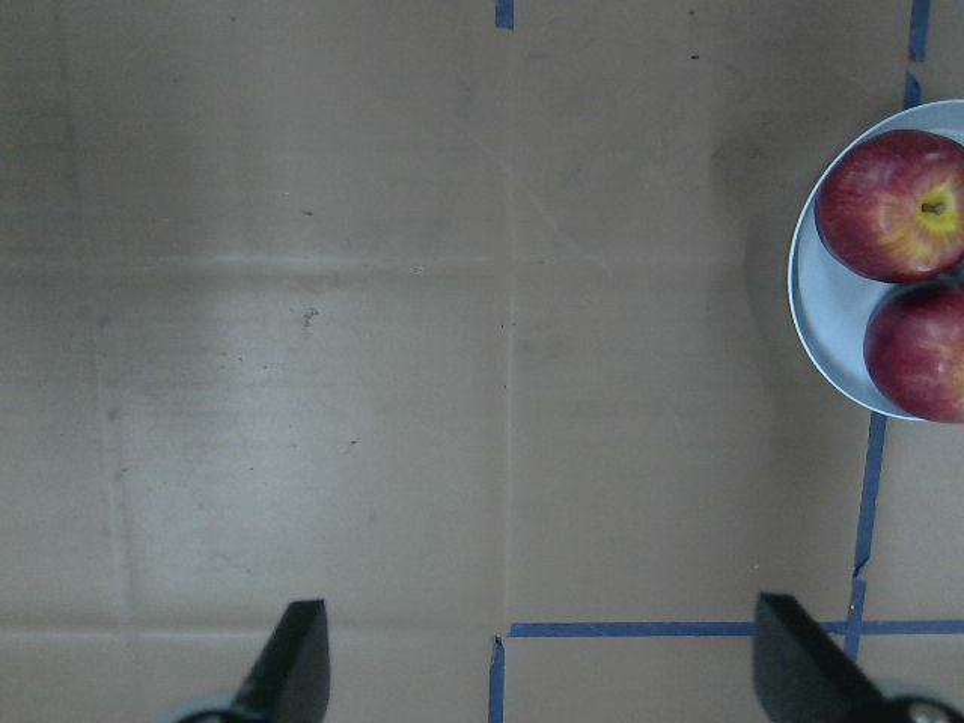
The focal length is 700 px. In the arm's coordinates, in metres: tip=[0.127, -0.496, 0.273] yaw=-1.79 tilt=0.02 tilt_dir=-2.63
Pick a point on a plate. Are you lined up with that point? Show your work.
Plate: pixel (835, 302)
Going straight down, the gripper lands at: (501, 404)
Error right in the image ≈ 0.197 m
Error up in the image ≈ 0.058 m
Image right, in the arm's axes = (cos(yaw), sin(yaw)) = (cos(-1.79), sin(-1.79)) = (-0.217, -0.976)
Image up, in the arm's axes = (-sin(yaw), cos(yaw)) = (0.976, -0.217)
Move = error right * image right + error up * image up = 0.197 * (-0.217, -0.976) + 0.058 * (0.976, -0.217) = (0.014, -0.205) m
Target = tip + move = (0.127, -0.496) + (0.014, -0.205) = (0.141, -0.701) m
Distance to move = sqrt(0.014^2 + (-0.205)^2) = 0.205 m
Lined up (within 0.02 m)? 0.205 >= 0.02, so no
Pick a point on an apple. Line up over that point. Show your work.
Apple: pixel (889, 210)
Going straight down, the gripper lands at: (501, 404)
Error right in the image ≈ 0.191 m
Error up in the image ≈ 0.106 m
Image right, in the arm's axes = (cos(yaw), sin(yaw)) = (cos(-1.79), sin(-1.79)) = (-0.217, -0.976)
Image up, in the arm's axes = (-sin(yaw), cos(yaw)) = (0.976, -0.217)
Move = error right * image right + error up * image up = 0.191 * (-0.217, -0.976) + 0.106 * (0.976, -0.217) = (0.062, -0.209) m
Target = tip + move = (0.127, -0.496) + (0.062, -0.209) = (0.189, -0.705) m
Distance to move = sqrt(0.062^2 + (-0.209)^2) = 0.218 m
Already lined up (within 0.02 m)? 0.218 >= 0.02, so no
